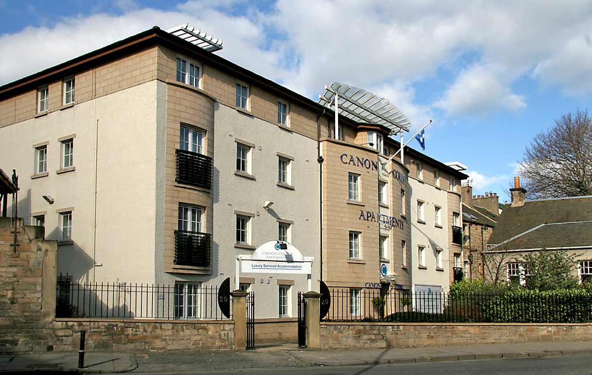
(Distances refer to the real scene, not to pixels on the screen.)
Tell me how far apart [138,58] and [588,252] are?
30.0 m

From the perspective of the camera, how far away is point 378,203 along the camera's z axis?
3262cm

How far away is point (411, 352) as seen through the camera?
2006 cm

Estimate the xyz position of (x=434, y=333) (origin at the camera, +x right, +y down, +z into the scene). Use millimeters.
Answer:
(4711, 4990, 22266)

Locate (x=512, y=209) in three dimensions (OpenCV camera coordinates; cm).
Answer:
(1610, 167, 4856)

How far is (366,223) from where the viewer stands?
104ft

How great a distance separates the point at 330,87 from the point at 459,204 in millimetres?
17893

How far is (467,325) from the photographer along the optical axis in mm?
22922

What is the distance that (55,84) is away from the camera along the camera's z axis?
25578 mm

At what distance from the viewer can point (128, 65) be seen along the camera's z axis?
23.5 metres

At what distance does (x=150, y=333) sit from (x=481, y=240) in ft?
110

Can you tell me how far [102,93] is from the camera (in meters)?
24.1

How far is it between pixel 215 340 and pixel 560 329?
44.0 feet

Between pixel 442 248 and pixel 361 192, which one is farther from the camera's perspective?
pixel 442 248

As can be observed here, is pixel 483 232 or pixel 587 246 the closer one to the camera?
pixel 587 246

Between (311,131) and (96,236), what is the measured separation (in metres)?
11.4

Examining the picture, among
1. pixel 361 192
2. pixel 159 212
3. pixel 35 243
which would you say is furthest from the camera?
pixel 361 192

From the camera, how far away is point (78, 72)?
81.6ft

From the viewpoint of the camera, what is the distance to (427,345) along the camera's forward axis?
22078 millimetres

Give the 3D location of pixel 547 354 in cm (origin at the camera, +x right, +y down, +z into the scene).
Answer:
(797, 529, 2064)

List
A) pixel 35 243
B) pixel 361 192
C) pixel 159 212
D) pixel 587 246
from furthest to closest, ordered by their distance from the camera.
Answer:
pixel 587 246
pixel 361 192
pixel 159 212
pixel 35 243

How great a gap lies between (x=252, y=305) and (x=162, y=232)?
4.22 meters
